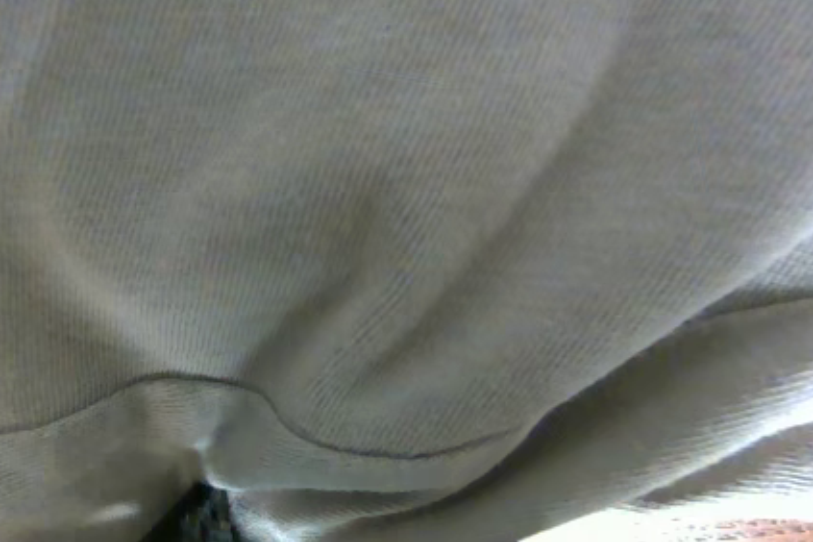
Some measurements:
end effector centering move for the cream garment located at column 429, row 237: 1.1 centimetres right, then 5.0 centimetres up
